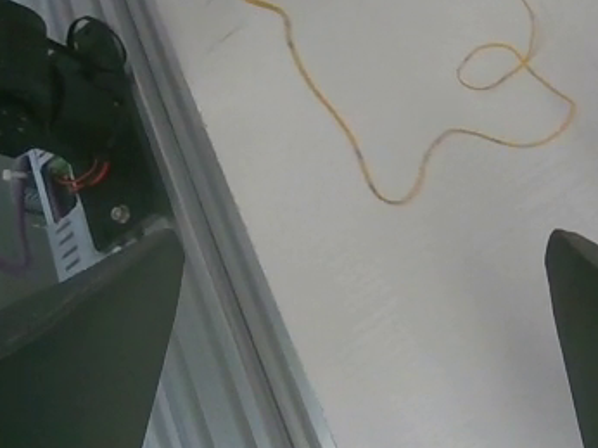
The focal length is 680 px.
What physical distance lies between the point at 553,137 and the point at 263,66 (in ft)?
0.703

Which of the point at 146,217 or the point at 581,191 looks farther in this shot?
the point at 146,217

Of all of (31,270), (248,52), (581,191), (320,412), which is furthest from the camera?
(31,270)

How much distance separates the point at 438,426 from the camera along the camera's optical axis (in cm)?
37.0

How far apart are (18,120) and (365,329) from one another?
0.256 meters

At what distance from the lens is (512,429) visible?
0.349 meters

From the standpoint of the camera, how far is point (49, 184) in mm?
573

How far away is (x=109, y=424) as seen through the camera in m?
0.117

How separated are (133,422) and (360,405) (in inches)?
11.21

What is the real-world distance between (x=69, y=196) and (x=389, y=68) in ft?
0.940

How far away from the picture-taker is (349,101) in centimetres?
43.6

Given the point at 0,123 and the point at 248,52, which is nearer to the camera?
the point at 0,123

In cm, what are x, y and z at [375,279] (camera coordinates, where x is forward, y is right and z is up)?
(40.5, 4.7, -3.2)

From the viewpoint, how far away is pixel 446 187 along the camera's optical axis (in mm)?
390

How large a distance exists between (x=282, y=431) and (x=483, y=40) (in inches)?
10.55

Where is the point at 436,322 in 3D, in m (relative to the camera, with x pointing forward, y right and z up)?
(0.380, 0.078, -0.055)

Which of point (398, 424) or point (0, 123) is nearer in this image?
point (398, 424)

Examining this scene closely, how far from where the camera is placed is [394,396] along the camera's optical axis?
386mm

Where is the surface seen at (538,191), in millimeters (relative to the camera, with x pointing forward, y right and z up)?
(361, 133, 18)

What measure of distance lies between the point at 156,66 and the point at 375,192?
8.98 inches

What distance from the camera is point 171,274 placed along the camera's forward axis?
0.150 m

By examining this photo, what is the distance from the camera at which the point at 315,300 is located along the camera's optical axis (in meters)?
0.424

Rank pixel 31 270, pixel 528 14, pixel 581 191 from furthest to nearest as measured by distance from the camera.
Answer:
pixel 31 270, pixel 528 14, pixel 581 191
